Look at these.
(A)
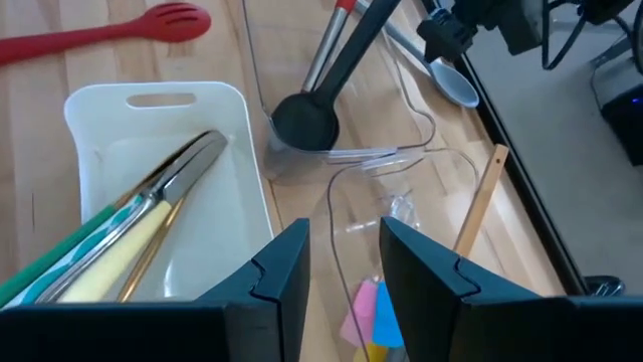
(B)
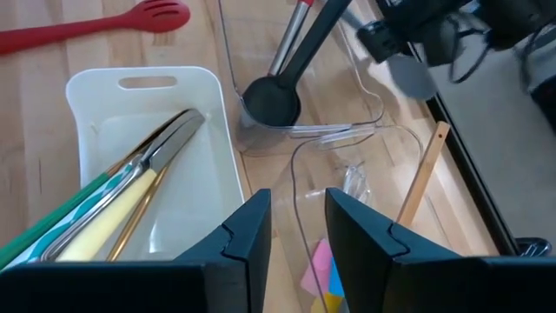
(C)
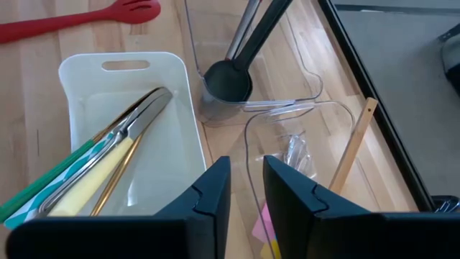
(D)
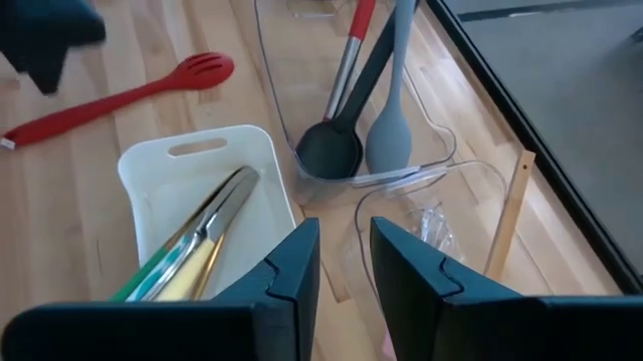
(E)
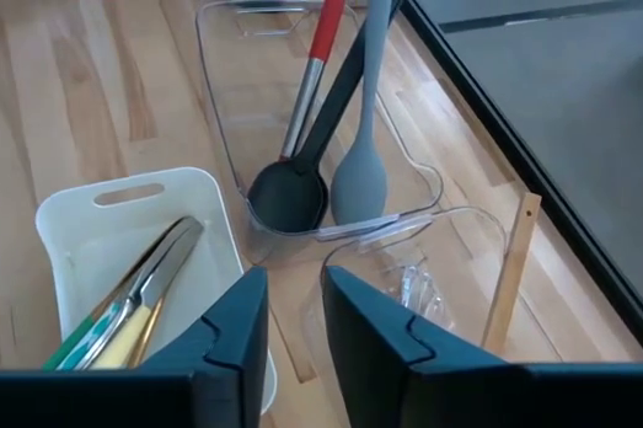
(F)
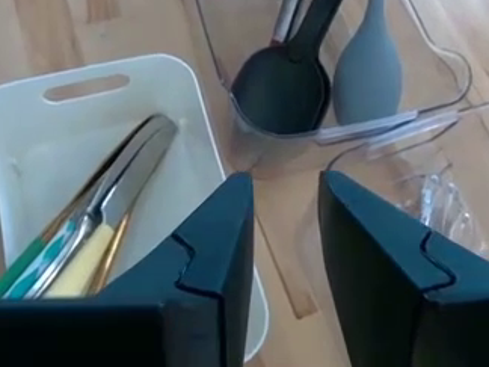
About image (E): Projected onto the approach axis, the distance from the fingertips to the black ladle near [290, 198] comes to 26.7 cm.
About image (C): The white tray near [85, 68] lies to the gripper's left.
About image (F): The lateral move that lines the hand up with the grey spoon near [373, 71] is 8.8 cm right.
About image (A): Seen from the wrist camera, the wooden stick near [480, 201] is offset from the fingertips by 14.8 cm right.
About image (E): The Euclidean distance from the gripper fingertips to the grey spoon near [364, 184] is 30.1 cm.
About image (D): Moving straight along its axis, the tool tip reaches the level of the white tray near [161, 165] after 21.0 cm.
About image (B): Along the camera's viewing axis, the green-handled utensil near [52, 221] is 21.1 cm out.
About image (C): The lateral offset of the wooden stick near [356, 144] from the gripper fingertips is 16.2 cm right.
